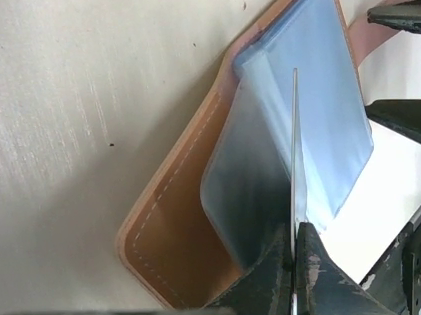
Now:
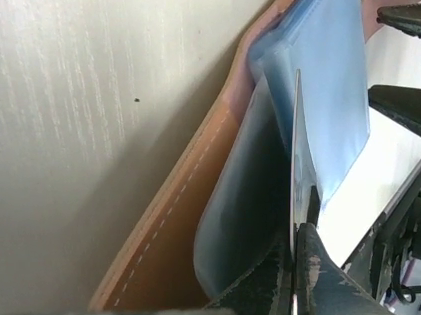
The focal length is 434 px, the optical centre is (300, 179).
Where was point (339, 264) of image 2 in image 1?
[362, 276]
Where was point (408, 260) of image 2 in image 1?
out of view
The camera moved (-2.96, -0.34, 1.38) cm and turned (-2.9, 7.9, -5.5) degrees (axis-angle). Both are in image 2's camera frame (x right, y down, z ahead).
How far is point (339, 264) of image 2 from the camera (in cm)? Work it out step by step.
In image 1: (362, 276)
Lens distortion: small
Without the rotation = (362, 276) rotated by (2.9, -7.9, 5.5) degrees = (293, 255)
Disparity in x = 293 - 339 = -46 px
Pixels from centre = 293 - 300 = -7 px
Depth = (focal length * move right - pixels from centre * move ahead) / disparity = (434 * (-2.96) - (-7) * 1.38) / (-46) = (-1284.64 - (-9.66)) / (-46) = -1274.98 / (-46) = 27.7 cm
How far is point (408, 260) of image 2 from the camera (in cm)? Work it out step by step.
In image 1: out of view, so can't triangulate
Depth ≈ 41.9 cm
